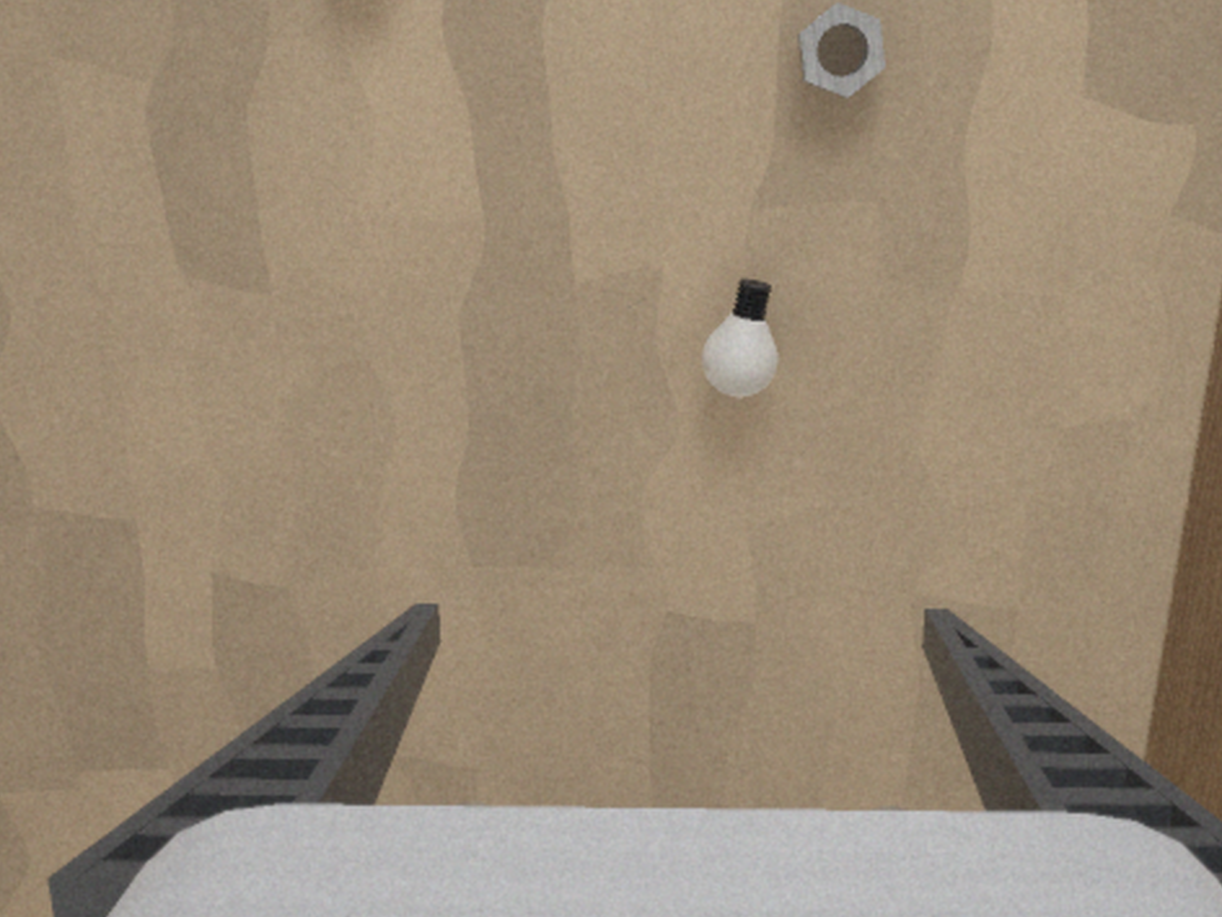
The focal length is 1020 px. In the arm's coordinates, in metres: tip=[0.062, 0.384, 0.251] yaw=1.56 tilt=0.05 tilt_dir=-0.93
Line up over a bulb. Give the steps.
Bulb: at (741, 345)
Going straight down, the gripper lands at: (709, 310)
Error right in the image: about 0.011 m
Error up in the image: about -0.007 m
Image right, in the arm's axes = (cos(yaw), sin(yaw)) = (cos(1.56), sin(1.56)) = (0.011, 1.000)
Image up, in the arm's axes = (-sin(yaw), cos(yaw)) = (-1.000, 0.011)
Move = error right * image right + error up * image up = 0.011 * (0.011, 1.000) + (-0.007) * (-1.000, 0.011) = (0.007, 0.011) m
Goal = tip + move = (0.062, 0.384) + (0.007, 0.011) = (0.069, 0.395) m
Length of the move = sqrt(0.007^2 + 0.011^2) = 0.013 m
Lined up already (within 0.02 m)? 0.013 < 0.02, so yes
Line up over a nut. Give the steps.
Nut: at (871, 50)
Going straight down, the gripper lands at: (709, 310)
Error right in the image: about 0.051 m
Error up in the image: about 0.089 m
Image right, in the arm's axes = (cos(yaw), sin(yaw)) = (cos(1.56), sin(1.56)) = (0.011, 1.000)
Image up, in the arm's axes = (-sin(yaw), cos(yaw)) = (-1.000, 0.011)
Move = error right * image right + error up * image up = 0.051 * (0.011, 1.000) + 0.089 * (-1.000, 0.011) = (-0.088, 0.052) m
Goal = tip + move = (0.062, 0.384) + (-0.088, 0.052) = (-0.026, 0.436) m
Length of the move = sqrt((-0.088)^2 + 0.052^2) = 0.102 m
Lined up already (within 0.02 m)? 0.102 >= 0.02, so no
